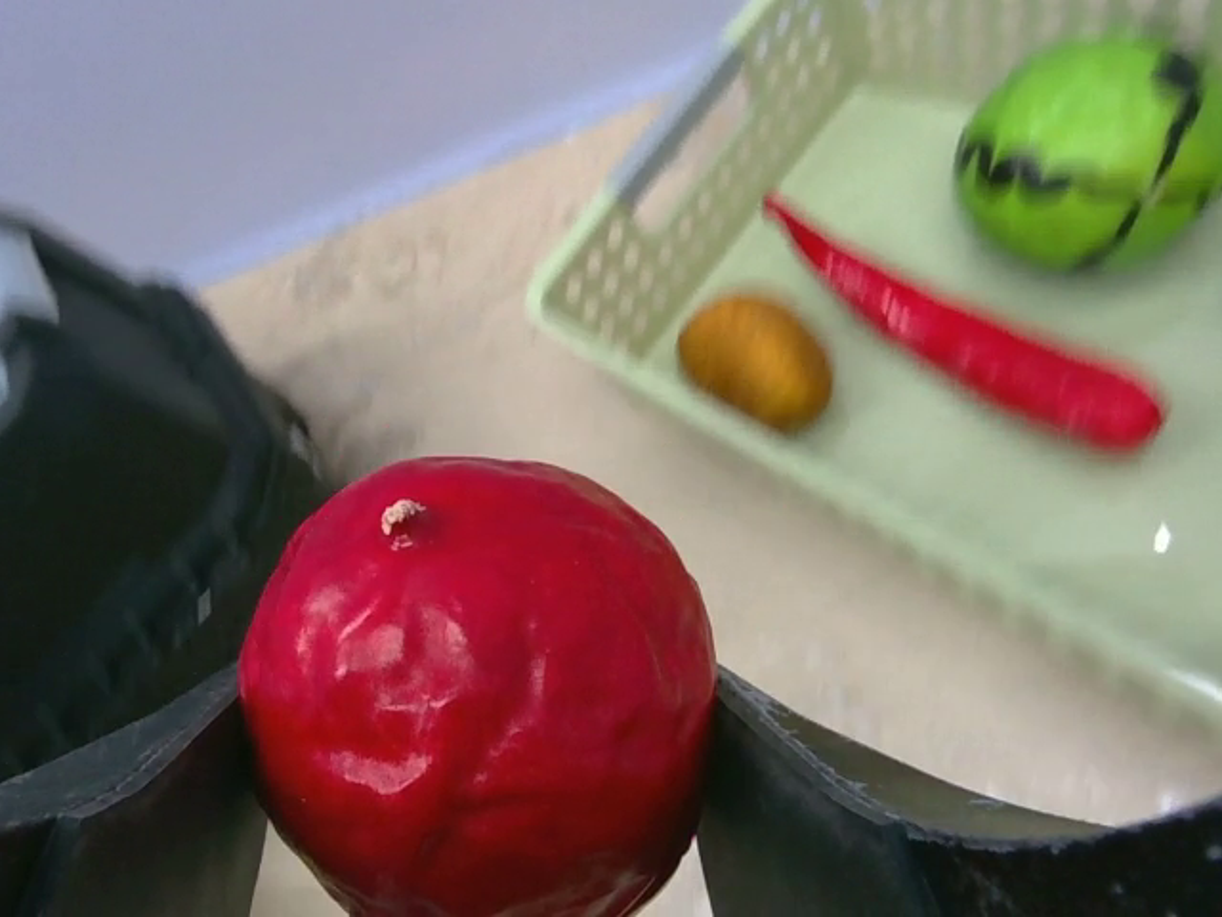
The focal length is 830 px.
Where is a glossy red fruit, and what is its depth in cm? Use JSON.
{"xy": [478, 667], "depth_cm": 9.2}
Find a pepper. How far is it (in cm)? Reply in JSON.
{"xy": [1079, 396], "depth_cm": 27.5}
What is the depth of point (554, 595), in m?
0.097
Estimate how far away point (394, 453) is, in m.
0.468
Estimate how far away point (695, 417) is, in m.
0.290
